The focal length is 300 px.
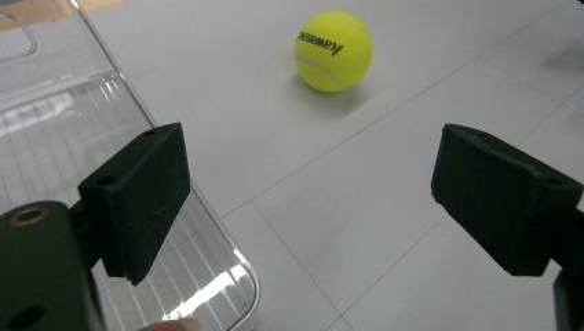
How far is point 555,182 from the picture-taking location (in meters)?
0.064

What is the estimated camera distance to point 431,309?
177 millimetres

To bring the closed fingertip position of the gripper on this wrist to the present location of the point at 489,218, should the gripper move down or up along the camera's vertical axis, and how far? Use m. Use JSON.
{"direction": "down", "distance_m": 0.019}

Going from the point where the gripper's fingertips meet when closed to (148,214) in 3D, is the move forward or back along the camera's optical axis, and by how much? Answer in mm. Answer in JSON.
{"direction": "back", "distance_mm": 31}

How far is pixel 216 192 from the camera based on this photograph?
208mm

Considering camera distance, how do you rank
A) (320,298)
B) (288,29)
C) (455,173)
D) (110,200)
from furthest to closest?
(288,29) > (320,298) > (455,173) > (110,200)

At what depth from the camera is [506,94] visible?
298 mm

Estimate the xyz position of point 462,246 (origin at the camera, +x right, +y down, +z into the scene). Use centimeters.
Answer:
(11.5, 5.4, 20.1)

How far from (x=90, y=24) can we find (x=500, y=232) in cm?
38.0

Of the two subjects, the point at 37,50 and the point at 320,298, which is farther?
the point at 37,50

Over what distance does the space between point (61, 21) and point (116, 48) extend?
0.268 feet

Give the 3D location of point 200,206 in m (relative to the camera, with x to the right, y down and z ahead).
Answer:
(-0.062, 0.027, 0.201)

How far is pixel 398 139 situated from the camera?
0.251 meters

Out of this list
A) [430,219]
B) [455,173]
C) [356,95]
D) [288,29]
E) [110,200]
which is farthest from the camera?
[288,29]

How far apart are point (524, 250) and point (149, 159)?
0.309ft

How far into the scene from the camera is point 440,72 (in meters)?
0.309

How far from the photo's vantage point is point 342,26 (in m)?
0.229

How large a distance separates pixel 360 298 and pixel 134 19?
1.151ft

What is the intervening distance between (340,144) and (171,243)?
5.67 inches

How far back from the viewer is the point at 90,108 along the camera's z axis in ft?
0.806

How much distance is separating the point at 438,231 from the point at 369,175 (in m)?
0.061

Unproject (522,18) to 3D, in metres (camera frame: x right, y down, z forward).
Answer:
(0.305, -0.195, 0.393)

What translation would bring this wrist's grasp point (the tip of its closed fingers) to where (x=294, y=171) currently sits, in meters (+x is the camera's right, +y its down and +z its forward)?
(-0.003, 0.009, 0.116)

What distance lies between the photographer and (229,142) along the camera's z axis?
0.768ft

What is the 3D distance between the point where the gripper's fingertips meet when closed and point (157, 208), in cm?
5.2

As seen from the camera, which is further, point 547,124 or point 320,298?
point 547,124

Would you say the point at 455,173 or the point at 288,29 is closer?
the point at 455,173
